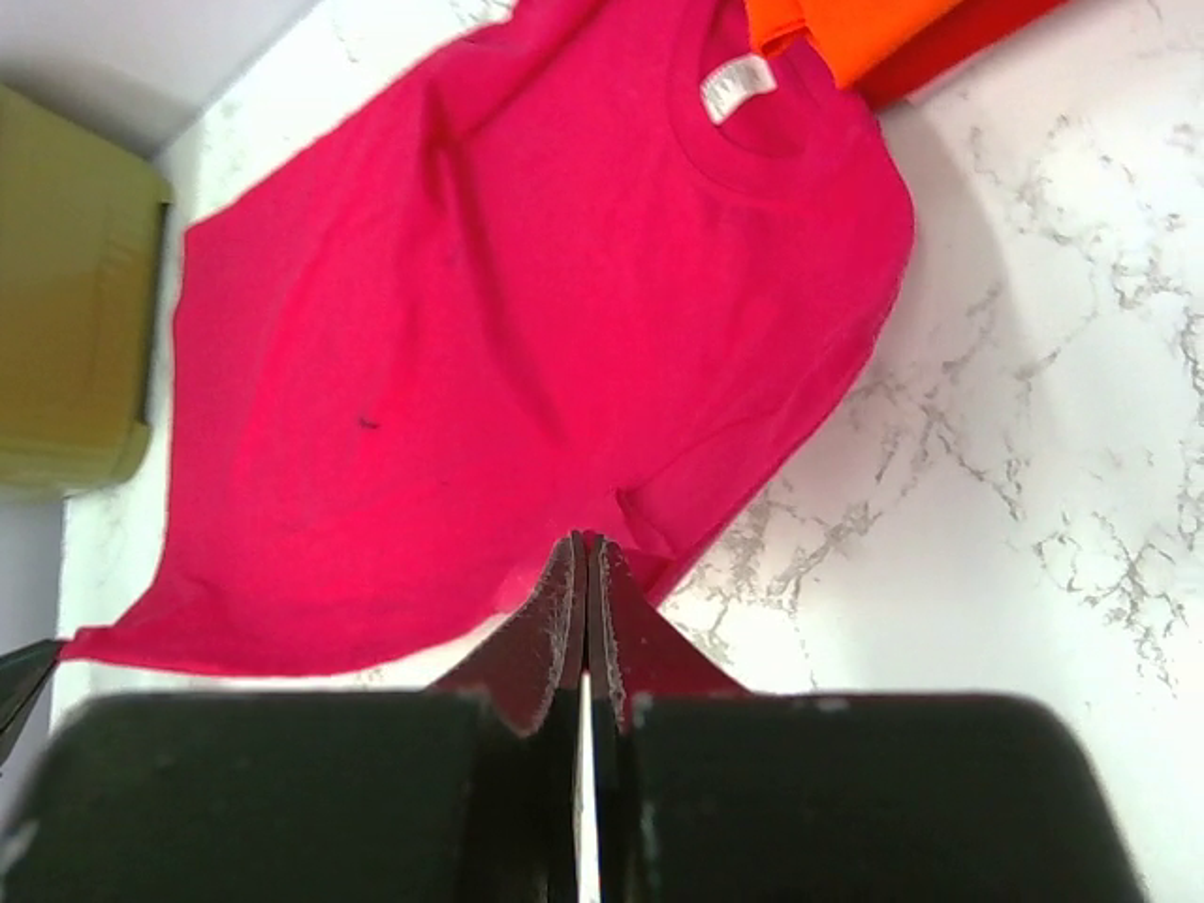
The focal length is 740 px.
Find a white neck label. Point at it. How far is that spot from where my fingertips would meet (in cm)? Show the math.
Where the fingertips would meet: pixel (589, 556), depth: about 14.9 cm
White neck label: pixel (745, 76), depth: about 36.8 cm
Forward = object depth - fingertip depth = 36.8 - 14.9 = 21.9 cm
Right of the fingertips: about 7.6 cm
Down from the fingertips: about -21.1 cm
Total distance = sqrt(forward^2 + right^2 + down^2) = sqrt(21.9^2 + 7.6^2 + (-21.1)^2) = 31.3 cm
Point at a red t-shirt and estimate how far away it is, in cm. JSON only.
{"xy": [537, 305], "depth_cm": 42.8}
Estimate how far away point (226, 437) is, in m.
0.610
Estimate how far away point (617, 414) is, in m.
0.385
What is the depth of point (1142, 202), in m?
0.267
